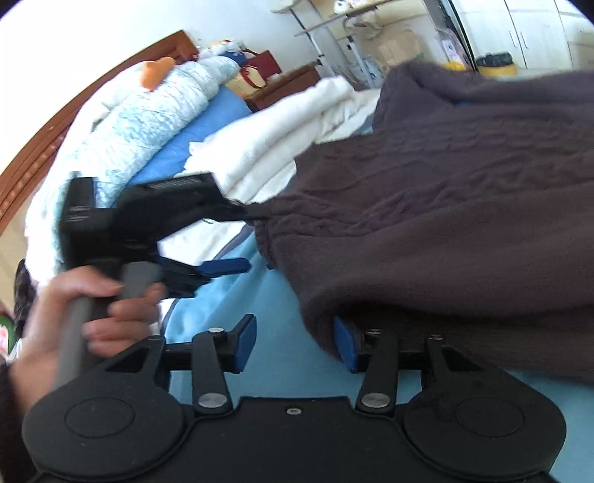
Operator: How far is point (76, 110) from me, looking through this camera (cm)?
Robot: Around 78.4 centimetres.
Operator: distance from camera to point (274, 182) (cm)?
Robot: Roughly 38.3 centimetres.
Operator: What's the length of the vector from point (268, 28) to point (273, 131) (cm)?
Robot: About 155.7 centimetres, straight-line.
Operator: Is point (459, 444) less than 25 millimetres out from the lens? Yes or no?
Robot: No
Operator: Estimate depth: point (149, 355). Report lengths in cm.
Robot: Close to 7.5 centimetres.
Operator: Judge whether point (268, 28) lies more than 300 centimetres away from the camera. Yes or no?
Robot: No
